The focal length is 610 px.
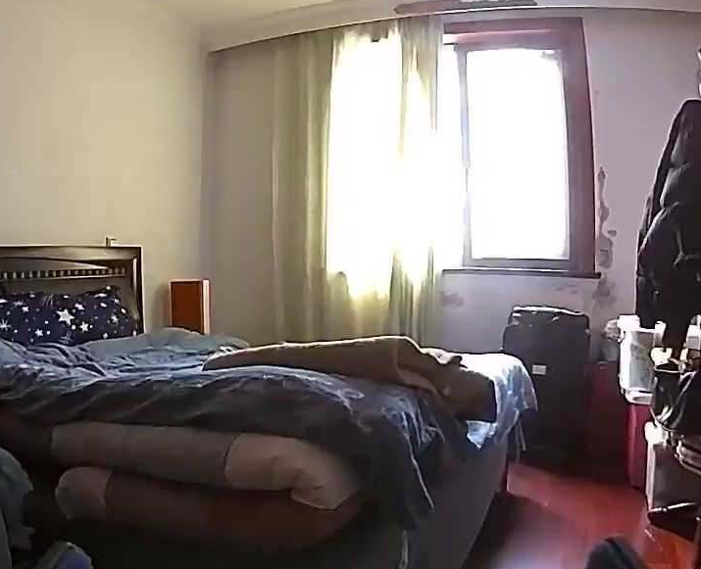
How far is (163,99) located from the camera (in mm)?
3544

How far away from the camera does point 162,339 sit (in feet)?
8.79

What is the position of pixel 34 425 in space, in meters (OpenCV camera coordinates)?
(-0.617, 0.258, 1.038)

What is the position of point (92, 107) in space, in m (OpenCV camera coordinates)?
(-1.382, -1.004, 2.982)

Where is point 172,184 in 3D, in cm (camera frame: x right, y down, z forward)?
(-110.5, -64.5, 363.4)

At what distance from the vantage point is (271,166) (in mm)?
3806

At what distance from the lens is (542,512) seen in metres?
2.15

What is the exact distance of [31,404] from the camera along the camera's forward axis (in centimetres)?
104.7

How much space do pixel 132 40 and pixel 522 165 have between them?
7.826 ft

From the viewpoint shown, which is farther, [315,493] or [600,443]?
[600,443]

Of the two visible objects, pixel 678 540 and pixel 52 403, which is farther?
pixel 678 540

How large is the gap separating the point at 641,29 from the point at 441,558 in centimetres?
311.2

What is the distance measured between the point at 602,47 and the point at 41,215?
3.13 metres

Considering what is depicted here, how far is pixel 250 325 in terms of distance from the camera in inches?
150.77

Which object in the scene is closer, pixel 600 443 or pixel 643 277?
pixel 643 277

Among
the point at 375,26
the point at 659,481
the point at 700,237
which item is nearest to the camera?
the point at 700,237

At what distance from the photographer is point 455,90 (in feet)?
11.14

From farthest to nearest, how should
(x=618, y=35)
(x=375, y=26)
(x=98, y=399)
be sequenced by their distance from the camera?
(x=375, y=26)
(x=618, y=35)
(x=98, y=399)

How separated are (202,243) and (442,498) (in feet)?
10.01

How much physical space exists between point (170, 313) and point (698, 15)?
3641 millimetres

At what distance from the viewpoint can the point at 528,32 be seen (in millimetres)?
3220

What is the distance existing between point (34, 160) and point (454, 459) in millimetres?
2485

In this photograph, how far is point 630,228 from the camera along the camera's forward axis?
3054 millimetres
